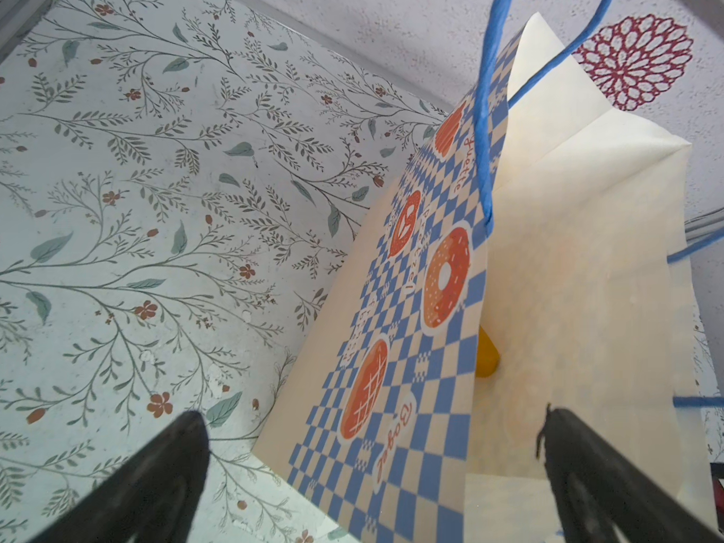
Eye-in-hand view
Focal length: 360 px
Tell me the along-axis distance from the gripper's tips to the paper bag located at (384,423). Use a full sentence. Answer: Projected onto the approach axis, the distance from the fingertips to the paper bag located at (384,423) comes to 0.039m.
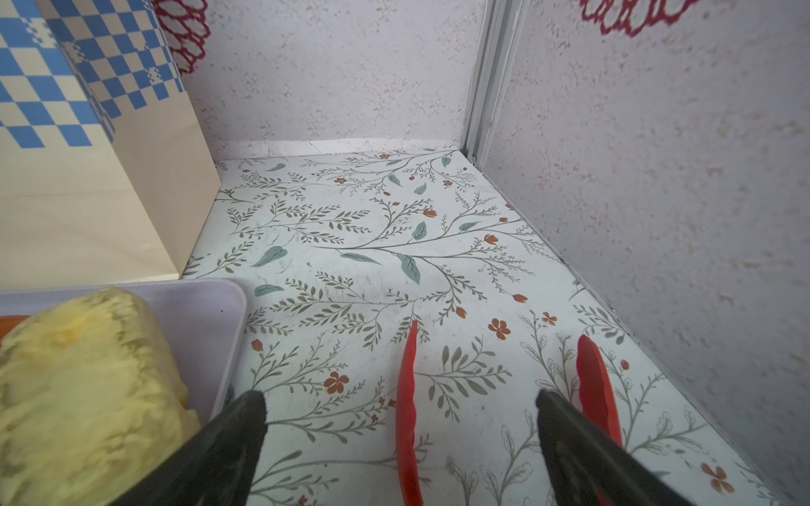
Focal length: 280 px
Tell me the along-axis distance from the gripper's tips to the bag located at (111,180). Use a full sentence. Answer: Projected onto the approach axis, the distance from the fingertips to the bag located at (111,180) comes to 0.126m.
